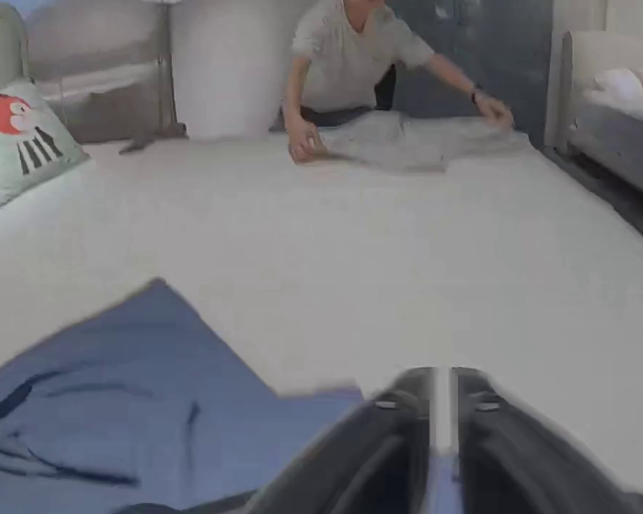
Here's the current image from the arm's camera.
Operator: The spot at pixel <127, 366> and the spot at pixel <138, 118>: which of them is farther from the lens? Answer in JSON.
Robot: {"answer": "spot at pixel <138, 118>"}
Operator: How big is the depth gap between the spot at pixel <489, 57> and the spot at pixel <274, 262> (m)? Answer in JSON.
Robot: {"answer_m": 1.85}
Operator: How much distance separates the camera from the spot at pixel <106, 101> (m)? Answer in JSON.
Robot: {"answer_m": 2.12}
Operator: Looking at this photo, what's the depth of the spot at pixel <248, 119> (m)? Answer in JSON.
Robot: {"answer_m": 2.83}
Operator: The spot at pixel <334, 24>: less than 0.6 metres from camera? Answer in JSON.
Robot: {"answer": false}
